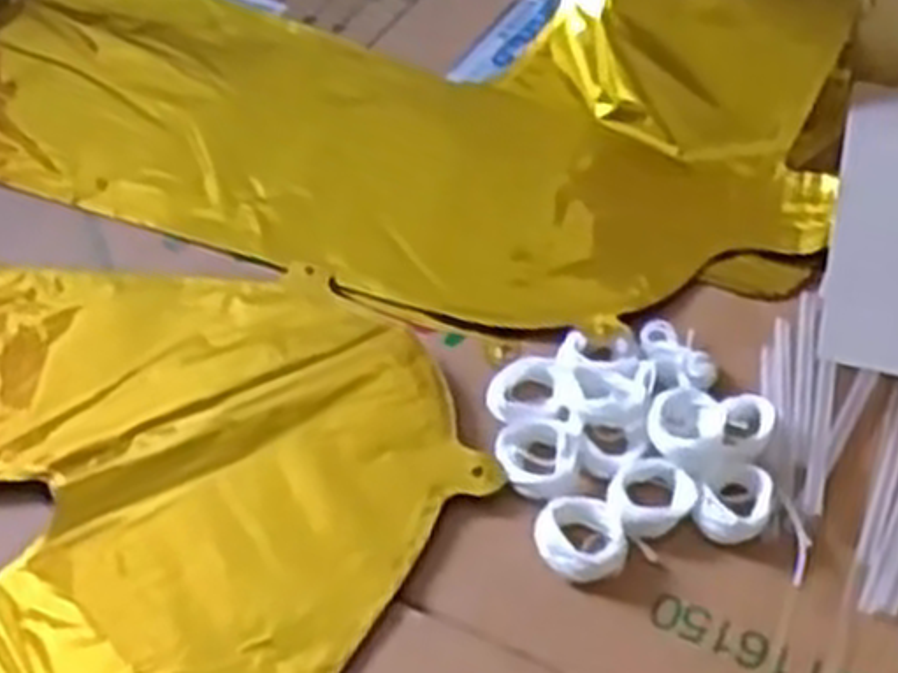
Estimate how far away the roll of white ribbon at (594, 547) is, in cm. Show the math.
Endpoints: (534, 539), (628, 539)
True size ≈ 2.8 cm
Apparent size = 628 - 534 = 94 px
Focal length ≈ 1400 px
Distance = focal length × true size / apparent size = 1400 × 2.8 / 94 = 41.7 cm
